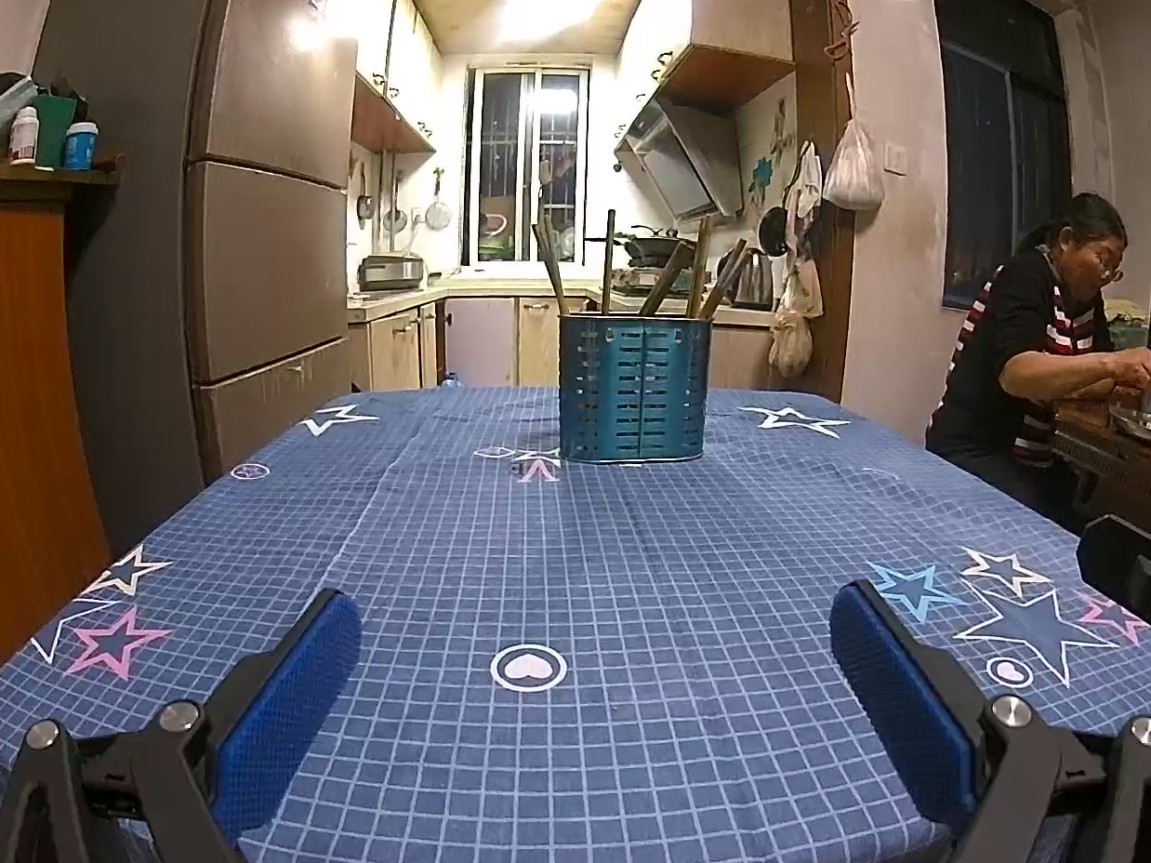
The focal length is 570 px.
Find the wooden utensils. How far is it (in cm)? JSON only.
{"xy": [668, 278], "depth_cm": 49.3}
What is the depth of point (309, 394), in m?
1.029
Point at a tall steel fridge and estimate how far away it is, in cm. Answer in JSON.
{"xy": [241, 129], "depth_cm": 68.4}
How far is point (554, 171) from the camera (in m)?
3.383
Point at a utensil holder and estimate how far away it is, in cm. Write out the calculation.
Position in the image: (633, 390)
Opposite edges: (558, 387), (707, 390)
Apparent size = √((707 - 558)² + (390 - 387)²) = 149 px
Real size ≈ 14.5 cm
Depth = focal length × real size / apparent size = 570 × 14.5 / 149 = 55.5 cm
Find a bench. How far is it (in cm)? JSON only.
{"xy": [427, 827], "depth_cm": 16.1}
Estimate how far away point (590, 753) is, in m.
0.204
